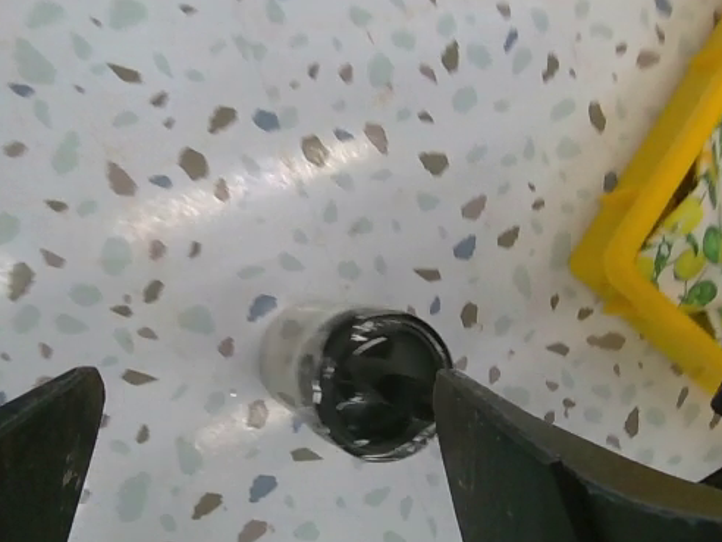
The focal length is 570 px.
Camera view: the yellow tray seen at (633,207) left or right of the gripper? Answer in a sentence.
For alignment with the yellow tray seen at (633,207), the direction of travel is right.
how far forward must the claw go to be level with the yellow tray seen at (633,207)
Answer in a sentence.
Counting only the direction the gripper points, the yellow tray seen at (633,207) is ahead of the jaw tips by 6.7 in.
